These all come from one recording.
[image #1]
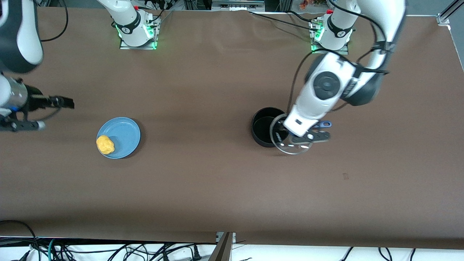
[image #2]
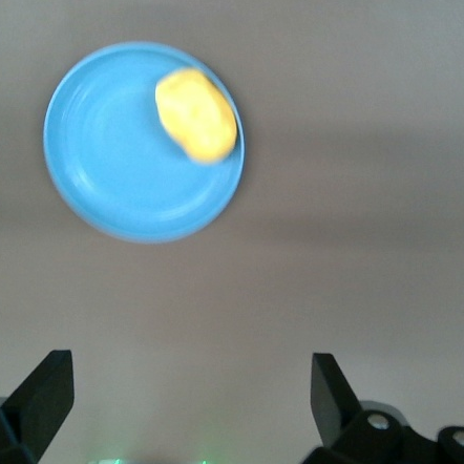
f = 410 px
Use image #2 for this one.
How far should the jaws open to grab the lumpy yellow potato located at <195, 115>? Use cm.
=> Around 6.1 cm.
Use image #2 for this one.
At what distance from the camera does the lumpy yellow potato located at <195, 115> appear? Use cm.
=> Around 36.5 cm.
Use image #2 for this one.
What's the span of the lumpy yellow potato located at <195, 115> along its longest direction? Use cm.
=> Around 9.0 cm.
